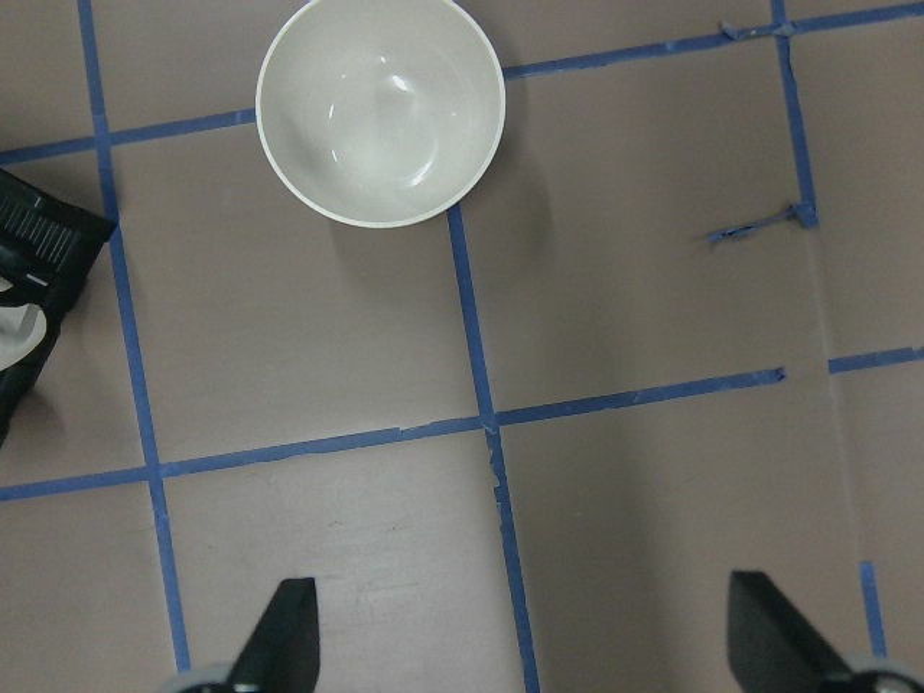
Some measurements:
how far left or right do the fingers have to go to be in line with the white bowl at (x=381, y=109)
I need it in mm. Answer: My estimate is 73 millimetres to the left.
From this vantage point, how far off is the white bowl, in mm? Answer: The camera is 459 millimetres from the white bowl.
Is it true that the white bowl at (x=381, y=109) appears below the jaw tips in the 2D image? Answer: No.
